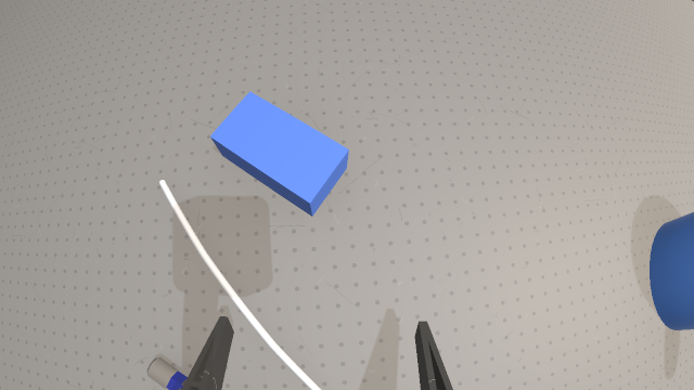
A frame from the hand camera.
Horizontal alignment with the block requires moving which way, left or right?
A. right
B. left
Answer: B.
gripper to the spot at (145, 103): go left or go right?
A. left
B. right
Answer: A.
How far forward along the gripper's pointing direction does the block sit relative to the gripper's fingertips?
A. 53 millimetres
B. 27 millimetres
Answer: A.
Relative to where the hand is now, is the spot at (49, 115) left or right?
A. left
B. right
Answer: A.
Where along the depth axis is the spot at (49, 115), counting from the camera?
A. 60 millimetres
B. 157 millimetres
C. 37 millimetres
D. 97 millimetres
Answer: B.
